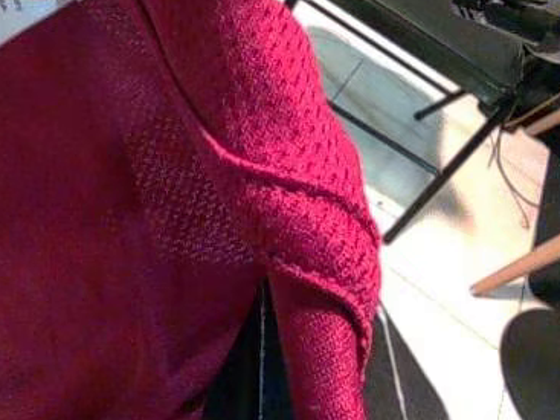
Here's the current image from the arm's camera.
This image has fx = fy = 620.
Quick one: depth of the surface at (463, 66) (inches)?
37.5 inches

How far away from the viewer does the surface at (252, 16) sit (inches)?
2.6 inches

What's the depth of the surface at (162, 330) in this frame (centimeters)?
11.3 centimeters

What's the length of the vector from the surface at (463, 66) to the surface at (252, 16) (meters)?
0.952 meters

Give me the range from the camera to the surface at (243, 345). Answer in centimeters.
7.7 centimeters

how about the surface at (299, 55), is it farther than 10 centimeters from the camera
no

